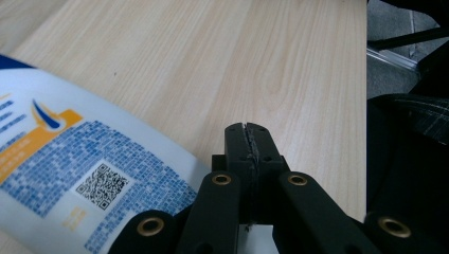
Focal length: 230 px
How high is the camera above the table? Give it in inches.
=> 4.8 inches
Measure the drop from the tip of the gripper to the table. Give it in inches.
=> 0.8 inches
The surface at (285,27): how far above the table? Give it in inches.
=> 0.0 inches
